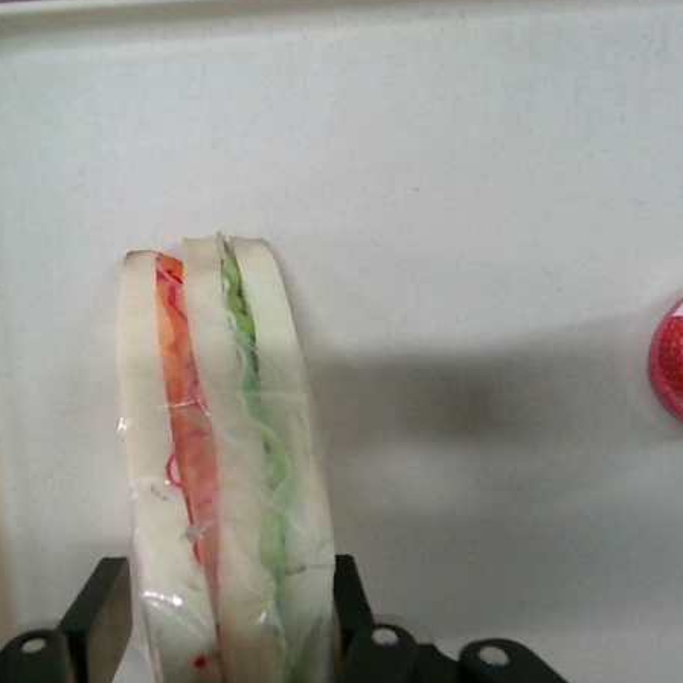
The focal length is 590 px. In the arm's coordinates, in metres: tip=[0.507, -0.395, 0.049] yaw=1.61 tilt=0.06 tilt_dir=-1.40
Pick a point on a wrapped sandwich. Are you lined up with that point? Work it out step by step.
Wrapped sandwich: pixel (223, 496)
Going straight down, the gripper lands at: (221, 554)
Gap right in the image ≈ 0.004 m
Gap up in the image ≈ 0.026 m
Image right, in the arm's axes = (cos(yaw), sin(yaw)) = (cos(1.61), sin(1.61)) = (-0.039, 0.999)
Image up, in the arm's axes = (-sin(yaw), cos(yaw)) = (-0.999, -0.039)
Move = gap right * image right + gap up * image up = 0.004 * (-0.039, 0.999) + 0.026 * (-0.999, -0.039) = (-0.026, 0.003) m
Target = tip + move = (0.507, -0.395) + (-0.026, 0.003) = (0.481, -0.392) m
Distance to move = sqrt((-0.026)^2 + 0.003^2) = 0.026 m
Lined up (within 0.02 m)? 0.026 >= 0.02, so no
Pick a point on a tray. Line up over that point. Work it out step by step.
Tray: pixel (503, 130)
Going straight down, the gripper lands at: (221, 554)
Gap right in the image ≈ 0.086 m
Gap up in the image ≈ 0.119 m
Image right, in the arm's axes = (cos(yaw), sin(yaw)) = (cos(1.61), sin(1.61)) = (-0.039, 0.999)
Image up, in the arm's axes = (-sin(yaw), cos(yaw)) = (-0.999, -0.039)
Move = gap right * image right + gap up * image up = 0.086 * (-0.039, 0.999) + 0.119 * (-0.999, -0.039) = (-0.122, 0.081) m
Target = tip + move = (0.507, -0.395) + (-0.122, 0.081) = (0.385, -0.314) m
Distance to move = sqrt((-0.122)^2 + 0.081^2) = 0.146 m
Lined up to begin with (within 0.02 m)? 0.146 >= 0.02, so no
